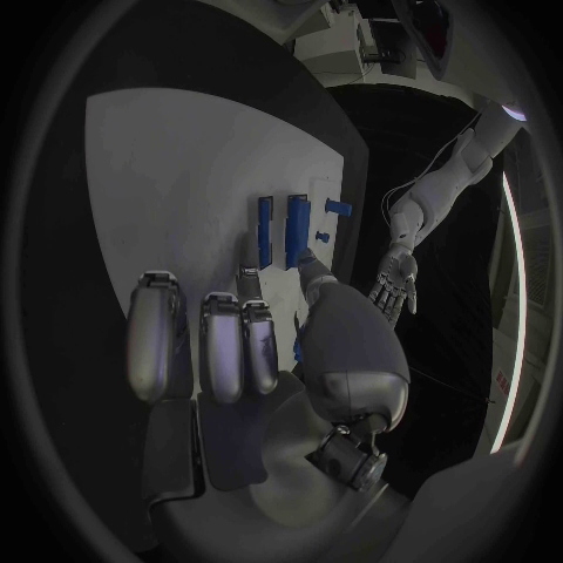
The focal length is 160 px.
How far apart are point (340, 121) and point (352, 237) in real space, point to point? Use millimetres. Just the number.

360

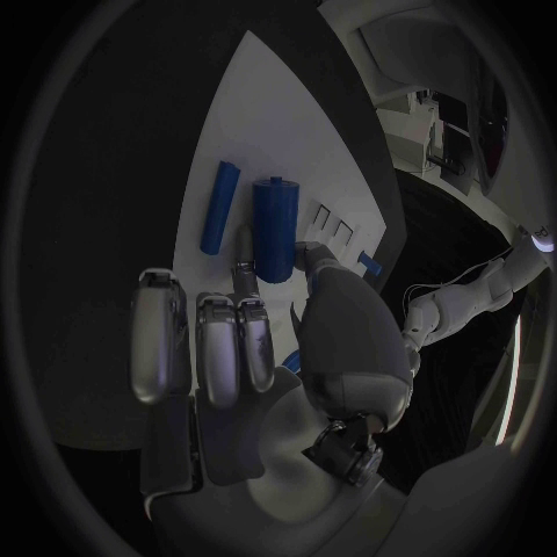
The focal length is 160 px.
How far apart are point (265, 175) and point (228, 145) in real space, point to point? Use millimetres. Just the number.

36

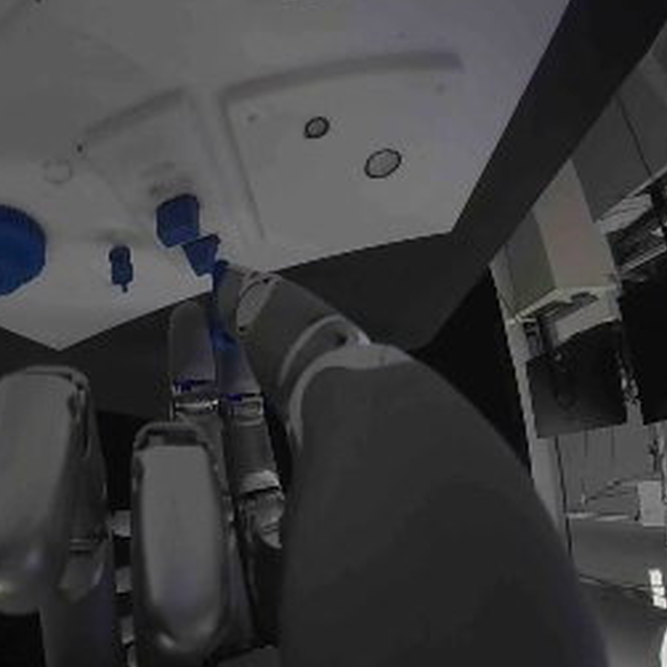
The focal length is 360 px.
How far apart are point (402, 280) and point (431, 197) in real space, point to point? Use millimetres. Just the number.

144

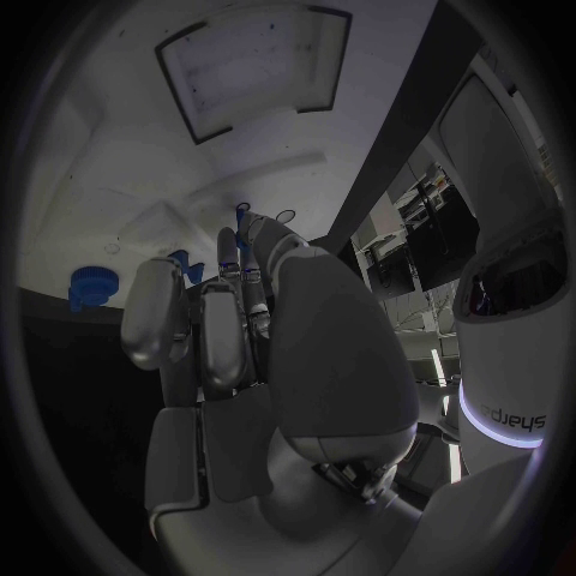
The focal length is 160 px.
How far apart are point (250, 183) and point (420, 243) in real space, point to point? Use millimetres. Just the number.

1241

